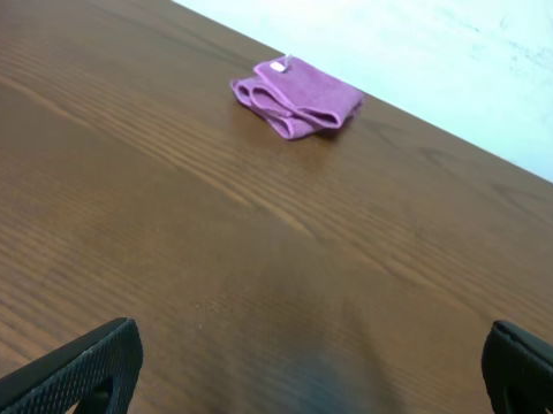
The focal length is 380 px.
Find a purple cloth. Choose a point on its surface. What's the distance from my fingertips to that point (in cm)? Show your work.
Where the fingertips would meet: at (305, 339), depth ≈ 9.5 cm
Purple cloth: at (304, 101), depth ≈ 42.9 cm
Ahead = object depth − fingertip depth = 42.9 − 9.5 = 33.4 cm
Right of the fingertips ≈ -0.4 cm
Down from the fingertips ≈ -15.5 cm
Straight-line distance = √(ahead² + right² + down²) = √(33.4² + (-0.4)² + (-15.5)²) = 36.8 cm
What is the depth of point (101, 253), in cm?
25.3
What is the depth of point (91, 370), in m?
0.075
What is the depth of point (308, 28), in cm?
59.2
